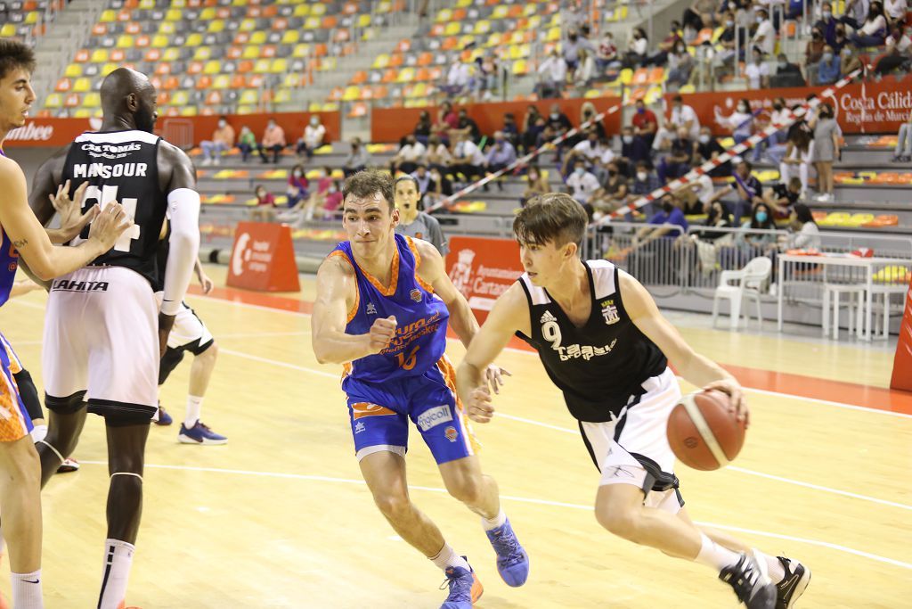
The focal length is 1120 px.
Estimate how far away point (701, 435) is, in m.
3.906
